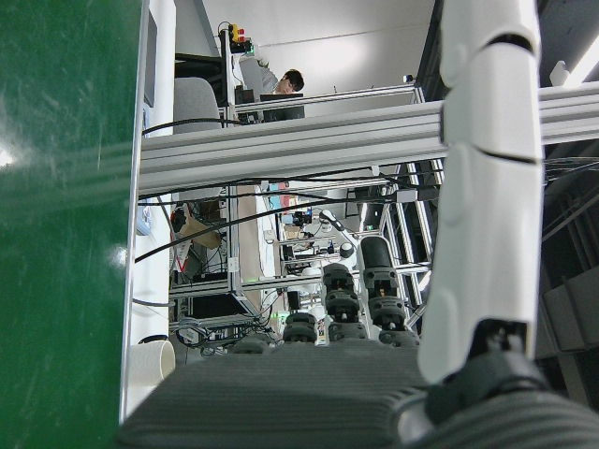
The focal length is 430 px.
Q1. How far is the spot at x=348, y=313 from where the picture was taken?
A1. 8.4 inches

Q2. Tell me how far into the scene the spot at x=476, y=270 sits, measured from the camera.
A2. 2.4 inches

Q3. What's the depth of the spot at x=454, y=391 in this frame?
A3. 2.5 inches

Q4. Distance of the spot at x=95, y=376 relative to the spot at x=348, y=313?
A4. 5.7 inches

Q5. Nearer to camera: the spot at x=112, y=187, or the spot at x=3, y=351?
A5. The spot at x=3, y=351

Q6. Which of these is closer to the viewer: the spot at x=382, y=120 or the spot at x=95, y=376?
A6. The spot at x=95, y=376

